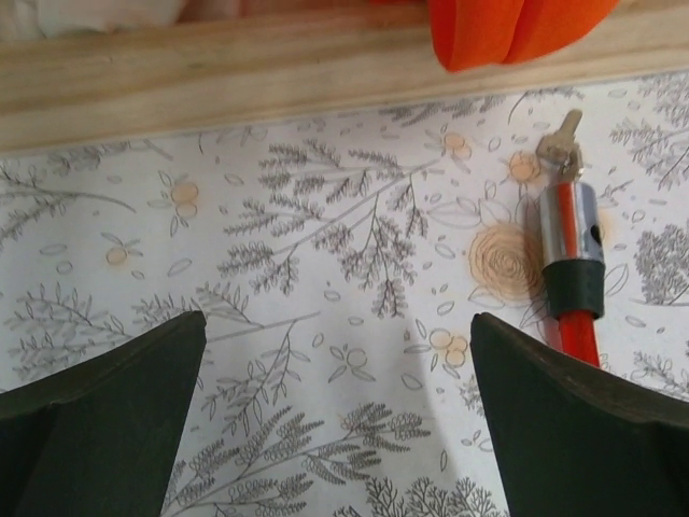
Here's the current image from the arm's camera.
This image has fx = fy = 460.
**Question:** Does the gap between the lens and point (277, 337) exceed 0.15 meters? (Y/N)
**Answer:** Y

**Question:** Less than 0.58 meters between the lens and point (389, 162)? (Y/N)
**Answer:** Y

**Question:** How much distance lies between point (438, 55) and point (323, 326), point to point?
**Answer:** 0.113 meters

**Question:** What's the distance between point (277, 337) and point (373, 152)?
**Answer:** 0.107 meters

